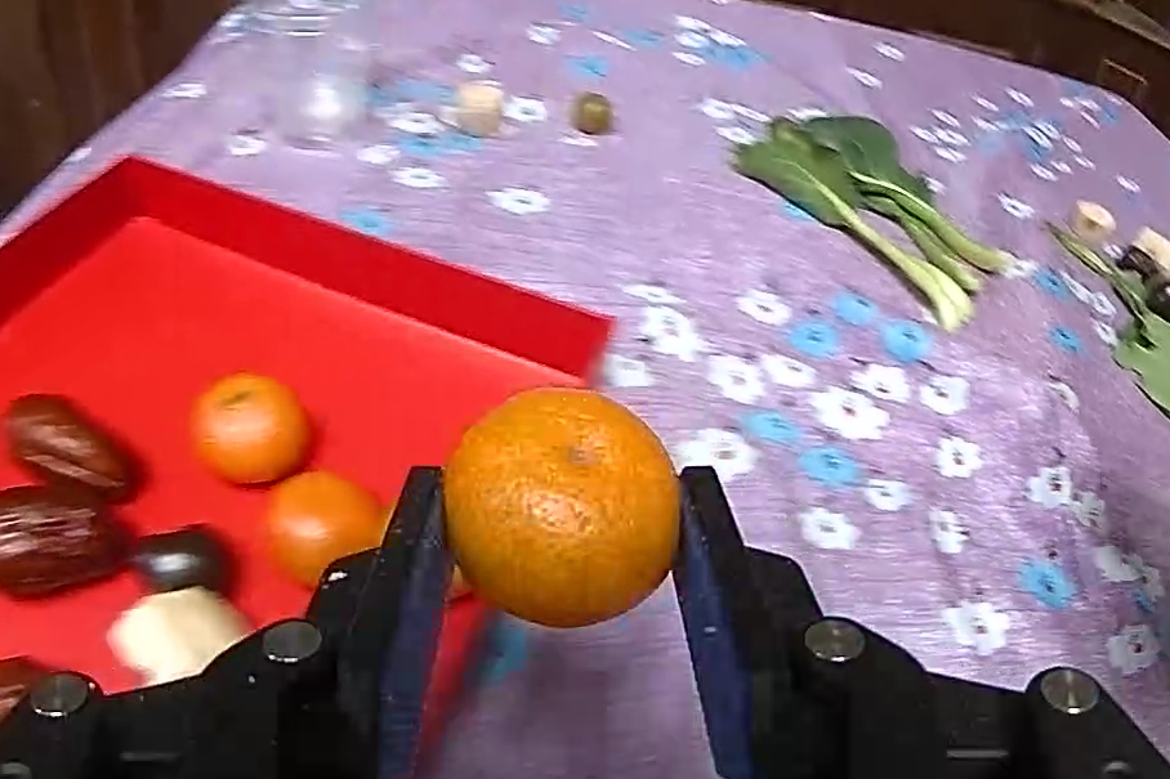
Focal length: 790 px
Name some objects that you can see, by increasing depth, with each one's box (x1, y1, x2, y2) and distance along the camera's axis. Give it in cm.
1. beige cylindrical piece: [107, 587, 251, 685], 16.6 cm
2. dark brown olive: [128, 524, 233, 595], 19.5 cm
3. dark brown olive: [3, 394, 138, 501], 20.7 cm
4. green leafy vegetable: [732, 120, 972, 331], 41.8 cm
5. beige cylindrical piece: [1072, 201, 1116, 247], 43.5 cm
6. beige cylindrical piece: [455, 82, 505, 136], 44.0 cm

